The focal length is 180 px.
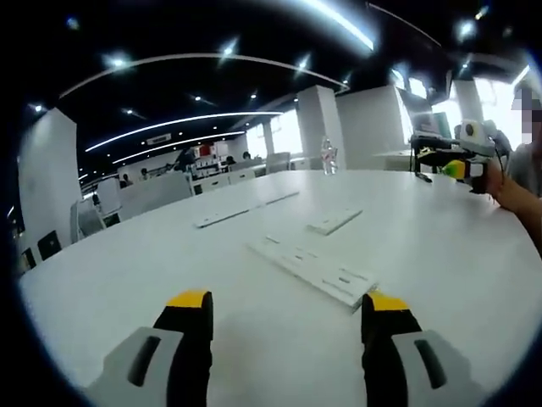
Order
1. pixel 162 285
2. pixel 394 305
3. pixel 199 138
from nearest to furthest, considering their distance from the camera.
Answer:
pixel 394 305 → pixel 162 285 → pixel 199 138

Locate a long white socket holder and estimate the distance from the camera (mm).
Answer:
(314, 268), 174 mm

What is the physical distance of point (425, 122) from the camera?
604mm

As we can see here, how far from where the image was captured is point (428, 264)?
0.423 ft

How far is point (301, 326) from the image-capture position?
10.7 centimetres

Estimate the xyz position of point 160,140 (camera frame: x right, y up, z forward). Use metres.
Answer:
(-4.147, 2.332, 4.676)

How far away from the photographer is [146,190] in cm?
82.8

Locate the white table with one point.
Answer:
[440, 263]

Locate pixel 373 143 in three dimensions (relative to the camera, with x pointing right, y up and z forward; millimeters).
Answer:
(2467, 1800, 4243)

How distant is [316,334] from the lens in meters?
0.10

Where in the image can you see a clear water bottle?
(329, 158)

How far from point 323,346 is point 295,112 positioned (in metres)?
5.99

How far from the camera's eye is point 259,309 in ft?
0.43

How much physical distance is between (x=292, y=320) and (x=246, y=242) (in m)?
0.16

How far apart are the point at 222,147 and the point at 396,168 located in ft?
18.16

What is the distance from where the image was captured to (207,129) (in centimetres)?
561.3

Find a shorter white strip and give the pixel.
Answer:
[335,222]

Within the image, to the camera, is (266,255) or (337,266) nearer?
(337,266)

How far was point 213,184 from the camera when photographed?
2210mm

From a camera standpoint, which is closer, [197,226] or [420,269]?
[420,269]

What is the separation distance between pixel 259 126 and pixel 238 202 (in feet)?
19.18

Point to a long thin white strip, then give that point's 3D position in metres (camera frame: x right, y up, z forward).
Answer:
[246, 208], at (-0.093, 0.003, 0.445)
